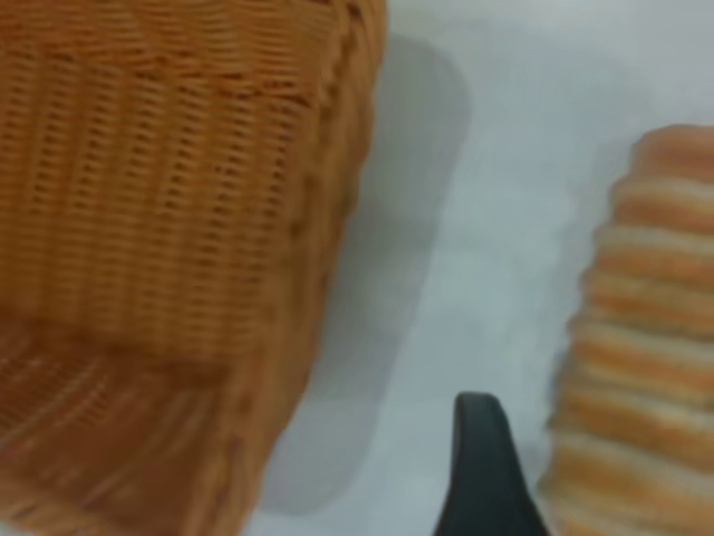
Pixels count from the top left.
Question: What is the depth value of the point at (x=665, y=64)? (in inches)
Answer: 9.7

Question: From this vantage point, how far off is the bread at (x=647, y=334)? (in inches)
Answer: 7.7

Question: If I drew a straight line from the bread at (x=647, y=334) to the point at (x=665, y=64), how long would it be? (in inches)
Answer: 4.3

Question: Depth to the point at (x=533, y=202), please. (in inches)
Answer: 10.1

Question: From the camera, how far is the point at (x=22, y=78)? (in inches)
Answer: 12.7

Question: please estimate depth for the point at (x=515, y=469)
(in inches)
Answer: 3.9

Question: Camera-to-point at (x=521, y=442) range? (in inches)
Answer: 9.7

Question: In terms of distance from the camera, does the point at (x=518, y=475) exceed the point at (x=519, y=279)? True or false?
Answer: false

